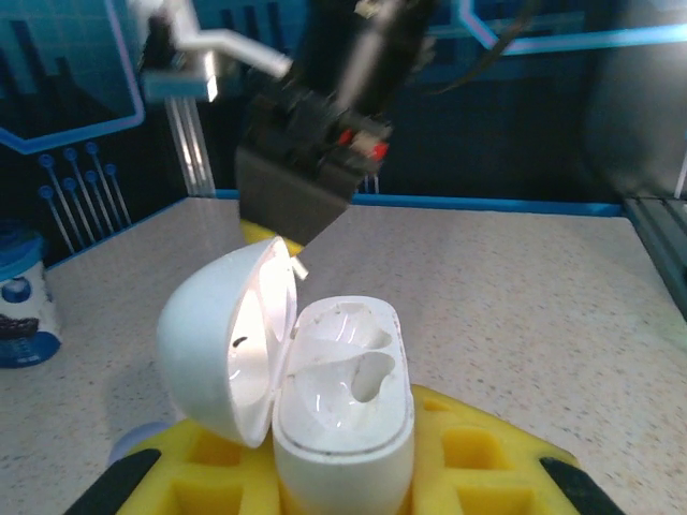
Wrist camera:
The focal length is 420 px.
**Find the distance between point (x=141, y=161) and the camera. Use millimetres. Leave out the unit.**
718

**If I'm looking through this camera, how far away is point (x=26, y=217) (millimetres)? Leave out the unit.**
554

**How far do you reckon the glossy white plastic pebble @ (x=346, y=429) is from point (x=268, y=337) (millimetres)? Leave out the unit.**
21

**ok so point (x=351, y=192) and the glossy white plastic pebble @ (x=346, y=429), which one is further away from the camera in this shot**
point (x=351, y=192)

